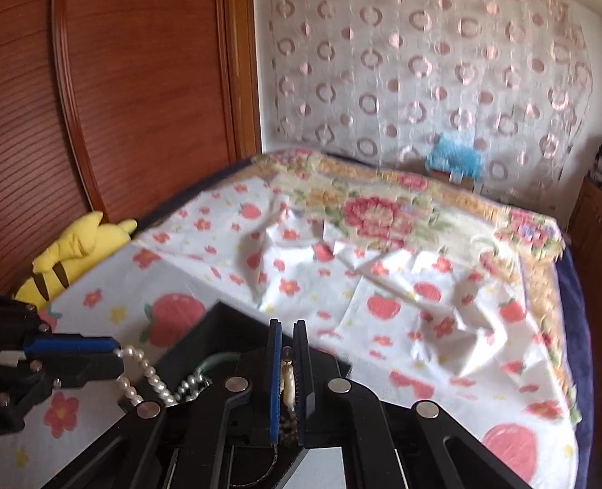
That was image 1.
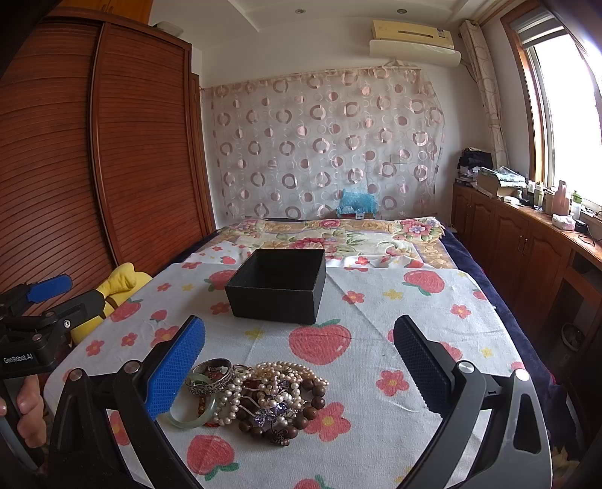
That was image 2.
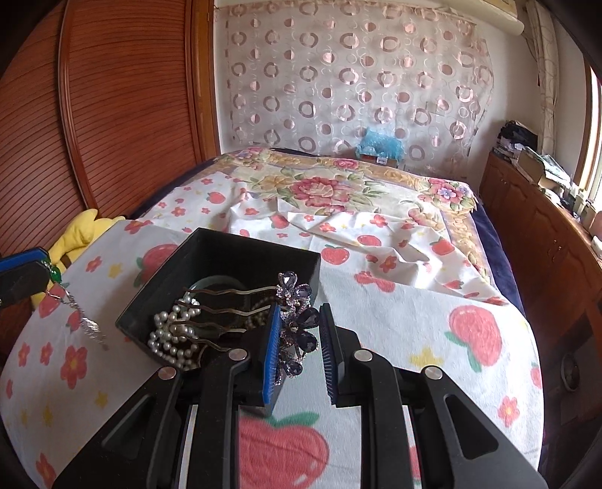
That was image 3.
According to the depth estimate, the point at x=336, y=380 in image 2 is 22 centimetres from the camera.
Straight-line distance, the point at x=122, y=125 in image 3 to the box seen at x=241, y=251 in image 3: 92 centimetres.
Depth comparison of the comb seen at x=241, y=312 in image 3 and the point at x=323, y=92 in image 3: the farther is the point at x=323, y=92 in image 3.
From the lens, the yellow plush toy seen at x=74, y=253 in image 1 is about 48 centimetres away.
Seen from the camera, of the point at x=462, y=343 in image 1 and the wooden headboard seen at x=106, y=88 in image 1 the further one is the wooden headboard seen at x=106, y=88 in image 1.
